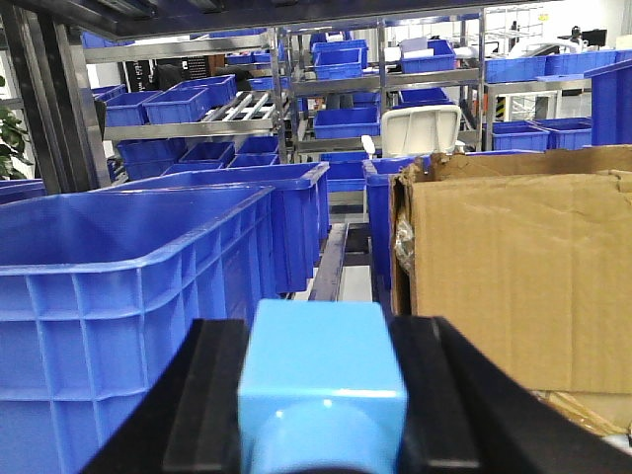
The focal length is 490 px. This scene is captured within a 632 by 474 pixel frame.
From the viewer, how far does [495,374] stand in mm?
89

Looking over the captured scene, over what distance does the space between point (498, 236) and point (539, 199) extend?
1.44 inches

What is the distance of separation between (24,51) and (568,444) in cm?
99.8

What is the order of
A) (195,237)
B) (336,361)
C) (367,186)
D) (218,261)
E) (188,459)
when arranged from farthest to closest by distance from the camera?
1. (367,186)
2. (218,261)
3. (195,237)
4. (336,361)
5. (188,459)

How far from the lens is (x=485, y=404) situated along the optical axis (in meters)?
0.08

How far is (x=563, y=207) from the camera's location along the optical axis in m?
0.33

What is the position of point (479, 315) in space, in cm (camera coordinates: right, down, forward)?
(12.0, 6.7, 35.5)

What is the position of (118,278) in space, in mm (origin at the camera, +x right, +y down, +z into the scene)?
(-107, 30, 268)

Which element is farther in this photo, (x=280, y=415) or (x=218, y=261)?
(x=218, y=261)

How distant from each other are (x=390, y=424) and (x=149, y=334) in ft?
0.76

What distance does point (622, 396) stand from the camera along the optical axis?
34.7 centimetres

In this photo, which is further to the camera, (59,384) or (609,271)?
(609,271)

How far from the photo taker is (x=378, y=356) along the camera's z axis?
94 millimetres

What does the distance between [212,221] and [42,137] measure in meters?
0.68

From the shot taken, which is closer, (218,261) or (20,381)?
(20,381)

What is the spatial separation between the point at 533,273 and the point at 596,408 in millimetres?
110

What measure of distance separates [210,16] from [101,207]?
0.50m

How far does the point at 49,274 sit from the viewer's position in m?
0.26

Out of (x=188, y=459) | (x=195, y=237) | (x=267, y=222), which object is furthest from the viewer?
(x=267, y=222)

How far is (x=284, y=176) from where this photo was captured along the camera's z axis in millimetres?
1111

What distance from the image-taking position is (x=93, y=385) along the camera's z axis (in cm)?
28.0

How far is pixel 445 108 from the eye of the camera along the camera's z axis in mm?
2399

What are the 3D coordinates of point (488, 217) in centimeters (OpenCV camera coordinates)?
(12.3, -0.5, 34.4)
